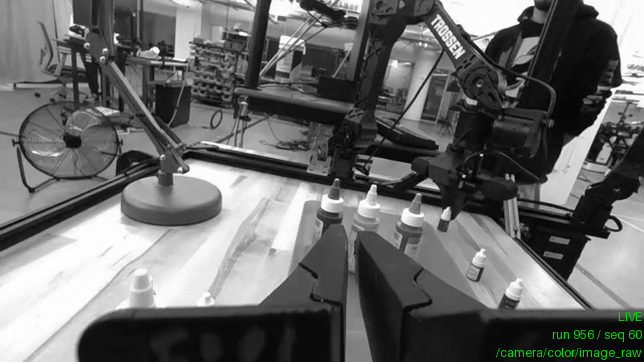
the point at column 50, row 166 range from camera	2046mm
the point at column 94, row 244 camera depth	394mm
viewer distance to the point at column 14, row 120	2982mm
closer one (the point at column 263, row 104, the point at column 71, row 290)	The point at column 71, row 290
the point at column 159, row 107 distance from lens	3351mm
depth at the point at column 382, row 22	639mm
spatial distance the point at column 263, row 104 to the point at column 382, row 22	513mm
